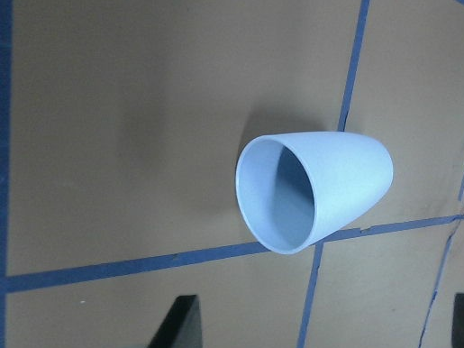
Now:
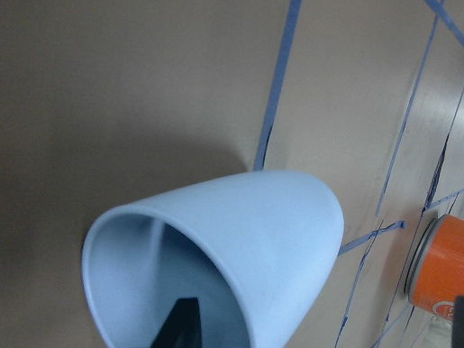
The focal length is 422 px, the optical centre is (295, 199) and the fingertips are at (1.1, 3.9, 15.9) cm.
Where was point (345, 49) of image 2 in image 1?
[407, 55]
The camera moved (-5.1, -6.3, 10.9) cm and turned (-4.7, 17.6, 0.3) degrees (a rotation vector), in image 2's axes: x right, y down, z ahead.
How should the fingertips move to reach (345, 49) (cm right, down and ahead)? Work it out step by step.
In image 1: (407, 55)
Lens distortion: small
With the camera's turn undone = (407, 55) rotated by (4.7, -17.6, -0.3) degrees = (275, 20)
Parallax in x = 275 − 345 = -70 px
Pixels from centre = 275 − 295 = -20 px
Depth = (focal length × move right − pixels from centre × move ahead) / parallax = (422 × (-5.1) − (-20) × 10.9) / (-70) = (-2152.2 − (-218)) / (-70) = -1934.2 / (-70) = 27.6 cm
Right of the camera = (x − centre x) × depth / focal length = (345 − 295) × 27.6 / 422 = 3.3 cm
Down from the camera = (y − centre y) × depth / focal length = (49 − 199) × 27.6 / 422 = -9.8 cm
Offset = (right, down, depth) − fingertips = (3.3, -9.8, 27.6) − (1.1, 3.9, 15.9) = (2.2, -13.7, 11.7) cm
Between the fingers? no
